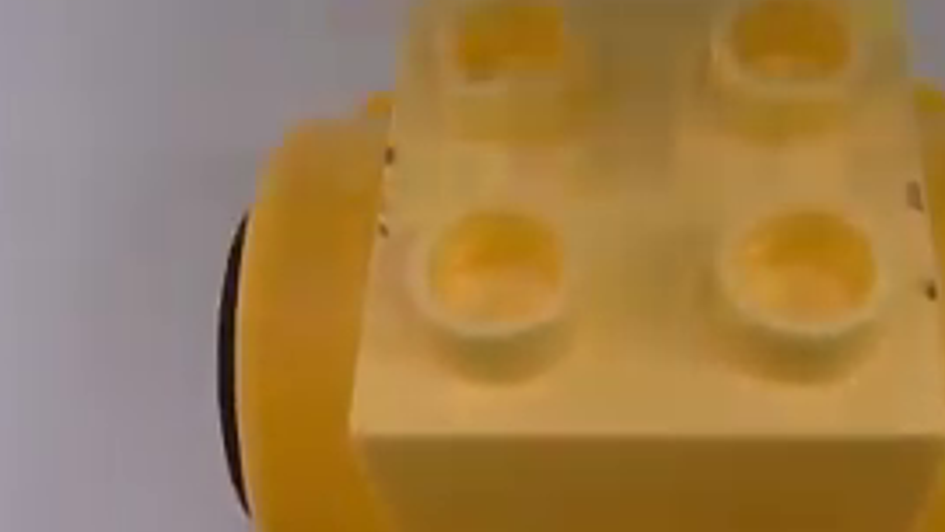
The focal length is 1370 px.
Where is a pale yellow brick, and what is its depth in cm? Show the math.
Pixel: (652, 481)
Endpoints: (371, 270), (935, 281)
Size in the image = sqrt((935 - 371)^2 + (281 - 270)^2) = 564 px
True size ≈ 3.1 cm
Distance = focal length * true size / size in the image = 1370 * 3.1 / 564 = 7.5 cm
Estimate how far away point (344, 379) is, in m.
0.088
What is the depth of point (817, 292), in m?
0.074
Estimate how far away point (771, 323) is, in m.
0.070
